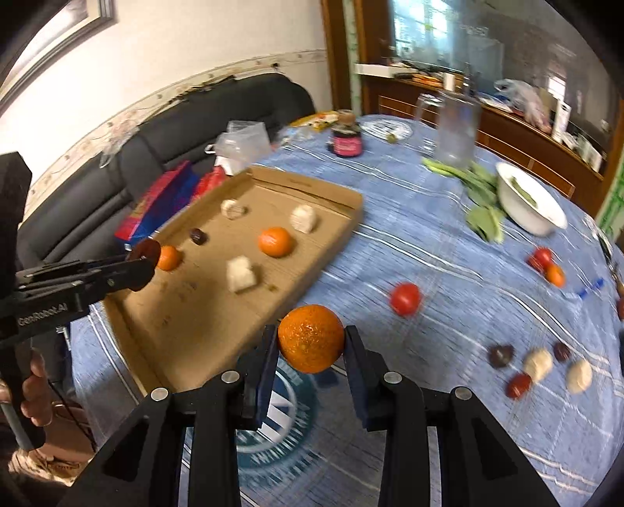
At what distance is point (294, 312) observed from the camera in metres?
0.114

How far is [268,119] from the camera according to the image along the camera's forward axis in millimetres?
1038

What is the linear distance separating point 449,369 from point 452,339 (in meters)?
0.030

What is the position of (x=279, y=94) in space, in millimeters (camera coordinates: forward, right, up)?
(1002, -149, 914)

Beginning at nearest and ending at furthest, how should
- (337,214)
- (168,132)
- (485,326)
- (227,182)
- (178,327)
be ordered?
(485,326)
(178,327)
(337,214)
(227,182)
(168,132)

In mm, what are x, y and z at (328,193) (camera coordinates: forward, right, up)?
(293, 25, 96)

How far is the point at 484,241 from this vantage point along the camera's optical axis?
9.13 inches

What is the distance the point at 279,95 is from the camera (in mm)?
1007

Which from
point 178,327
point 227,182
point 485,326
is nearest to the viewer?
point 485,326

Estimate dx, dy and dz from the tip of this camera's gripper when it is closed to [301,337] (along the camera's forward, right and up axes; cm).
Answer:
(-2.5, -0.4, 0.6)

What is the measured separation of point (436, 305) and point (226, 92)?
1.241 metres

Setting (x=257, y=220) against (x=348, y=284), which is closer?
(x=348, y=284)

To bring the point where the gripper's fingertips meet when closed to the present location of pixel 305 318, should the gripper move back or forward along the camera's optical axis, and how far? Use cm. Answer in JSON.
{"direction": "back", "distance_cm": 2.1}

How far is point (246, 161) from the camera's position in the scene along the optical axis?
0.722 metres

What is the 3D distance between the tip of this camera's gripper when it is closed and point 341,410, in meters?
0.087

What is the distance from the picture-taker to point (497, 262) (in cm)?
22.6

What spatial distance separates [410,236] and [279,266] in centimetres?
16.0

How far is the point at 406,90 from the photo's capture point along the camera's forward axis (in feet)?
2.538

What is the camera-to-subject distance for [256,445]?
5.91 inches

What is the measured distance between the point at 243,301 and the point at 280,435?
134 mm

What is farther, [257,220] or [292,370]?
[257,220]

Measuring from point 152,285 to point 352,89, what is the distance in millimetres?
1535

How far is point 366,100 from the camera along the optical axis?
102.9 centimetres

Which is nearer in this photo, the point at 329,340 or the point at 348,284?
the point at 329,340

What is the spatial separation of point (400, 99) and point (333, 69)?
1.696 feet

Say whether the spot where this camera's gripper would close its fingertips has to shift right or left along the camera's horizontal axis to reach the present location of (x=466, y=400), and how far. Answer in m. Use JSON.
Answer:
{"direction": "right", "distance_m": 0.052}

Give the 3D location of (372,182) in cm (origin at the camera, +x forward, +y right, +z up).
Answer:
(34.8, 10.0, 13.5)
